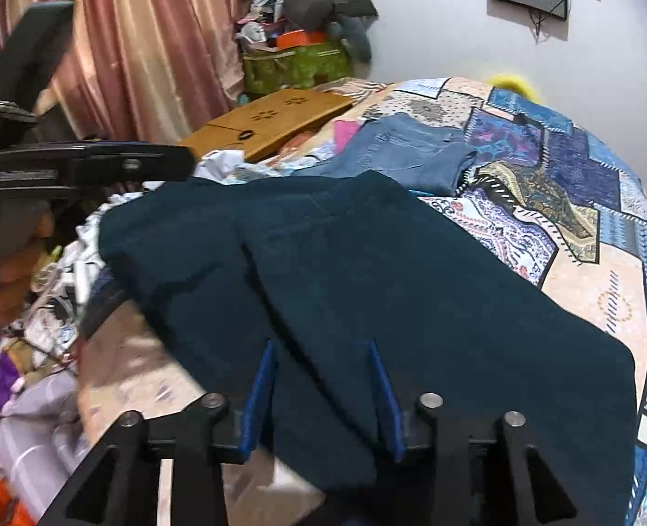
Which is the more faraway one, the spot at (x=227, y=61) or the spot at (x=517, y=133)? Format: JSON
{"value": "spot at (x=227, y=61)"}
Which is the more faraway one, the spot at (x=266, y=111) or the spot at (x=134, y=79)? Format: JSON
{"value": "spot at (x=134, y=79)"}
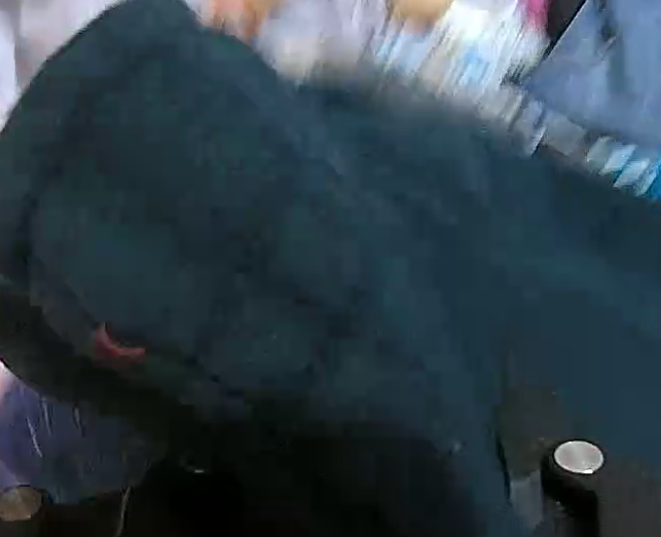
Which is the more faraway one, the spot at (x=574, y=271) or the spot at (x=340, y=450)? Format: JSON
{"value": "spot at (x=574, y=271)"}
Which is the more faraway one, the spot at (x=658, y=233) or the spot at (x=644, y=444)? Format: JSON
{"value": "spot at (x=658, y=233)"}
